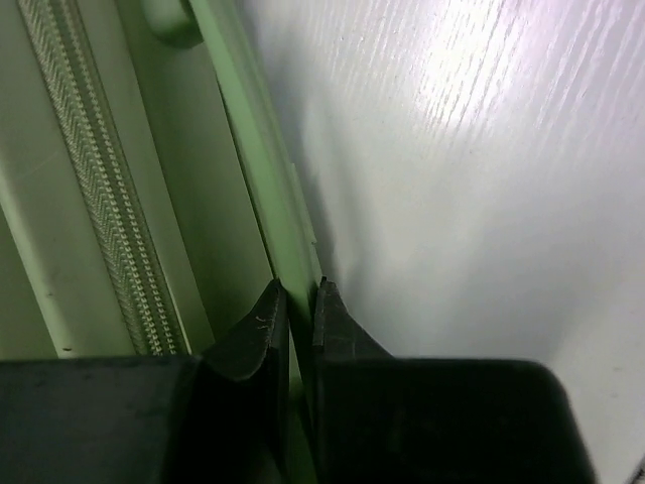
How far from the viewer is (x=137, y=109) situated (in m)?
0.16

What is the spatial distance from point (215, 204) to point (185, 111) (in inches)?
1.64

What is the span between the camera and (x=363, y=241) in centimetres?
21.0

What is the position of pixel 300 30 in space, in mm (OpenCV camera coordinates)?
(-13, -108, 200)

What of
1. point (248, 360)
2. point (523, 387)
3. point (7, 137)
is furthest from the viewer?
point (7, 137)

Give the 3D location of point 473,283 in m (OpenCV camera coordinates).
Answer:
(0.072, 0.020, 0.192)

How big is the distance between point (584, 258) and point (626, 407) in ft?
0.23

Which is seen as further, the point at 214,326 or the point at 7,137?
the point at 214,326

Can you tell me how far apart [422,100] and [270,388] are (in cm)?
15.7

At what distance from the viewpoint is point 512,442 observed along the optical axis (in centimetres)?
3.0

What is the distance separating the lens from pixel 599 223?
16.7 cm

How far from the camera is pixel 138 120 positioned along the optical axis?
0.16 metres

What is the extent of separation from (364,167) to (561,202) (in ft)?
0.30

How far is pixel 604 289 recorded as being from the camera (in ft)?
0.56

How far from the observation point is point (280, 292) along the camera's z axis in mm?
129

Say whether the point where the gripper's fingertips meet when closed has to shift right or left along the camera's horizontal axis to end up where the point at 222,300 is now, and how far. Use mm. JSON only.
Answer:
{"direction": "left", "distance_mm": 40}

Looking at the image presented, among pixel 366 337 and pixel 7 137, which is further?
pixel 7 137

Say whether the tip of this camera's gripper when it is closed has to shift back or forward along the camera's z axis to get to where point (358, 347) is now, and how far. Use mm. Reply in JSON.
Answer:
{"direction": "back", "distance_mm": 64}

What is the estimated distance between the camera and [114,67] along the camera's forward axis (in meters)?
0.16

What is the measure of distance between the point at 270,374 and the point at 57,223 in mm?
114

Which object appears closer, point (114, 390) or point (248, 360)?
point (114, 390)

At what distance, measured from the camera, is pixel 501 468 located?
29 mm

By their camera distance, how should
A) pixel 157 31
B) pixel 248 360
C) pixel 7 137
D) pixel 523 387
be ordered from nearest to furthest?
pixel 523 387
pixel 248 360
pixel 7 137
pixel 157 31

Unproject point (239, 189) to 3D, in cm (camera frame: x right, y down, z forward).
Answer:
(-3.9, -2.4, 17.9)

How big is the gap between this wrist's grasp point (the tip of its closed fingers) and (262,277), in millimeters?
41

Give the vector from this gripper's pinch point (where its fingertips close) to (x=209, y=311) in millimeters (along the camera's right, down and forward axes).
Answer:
(-45, 12, 25)
